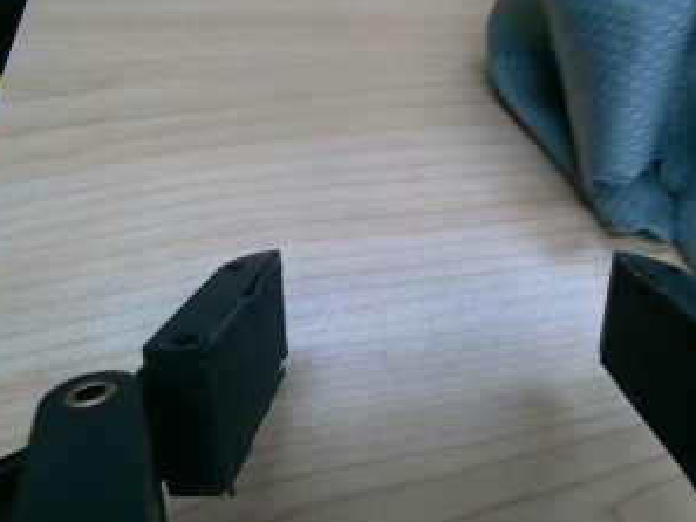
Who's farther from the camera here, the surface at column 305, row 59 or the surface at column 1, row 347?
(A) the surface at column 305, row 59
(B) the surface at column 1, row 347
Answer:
(A) the surface at column 305, row 59
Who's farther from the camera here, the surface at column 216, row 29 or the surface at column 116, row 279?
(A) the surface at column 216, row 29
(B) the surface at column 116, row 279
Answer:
(A) the surface at column 216, row 29
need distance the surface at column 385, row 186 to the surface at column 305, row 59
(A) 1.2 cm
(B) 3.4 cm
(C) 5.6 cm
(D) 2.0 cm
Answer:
(C) 5.6 cm
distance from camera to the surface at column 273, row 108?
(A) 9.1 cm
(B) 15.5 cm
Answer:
(B) 15.5 cm
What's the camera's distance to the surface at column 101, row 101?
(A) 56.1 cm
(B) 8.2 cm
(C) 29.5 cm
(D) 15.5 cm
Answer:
(D) 15.5 cm
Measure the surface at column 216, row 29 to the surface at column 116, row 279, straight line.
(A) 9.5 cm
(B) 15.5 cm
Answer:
(A) 9.5 cm
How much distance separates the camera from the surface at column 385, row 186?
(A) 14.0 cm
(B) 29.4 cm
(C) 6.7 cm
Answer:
(A) 14.0 cm
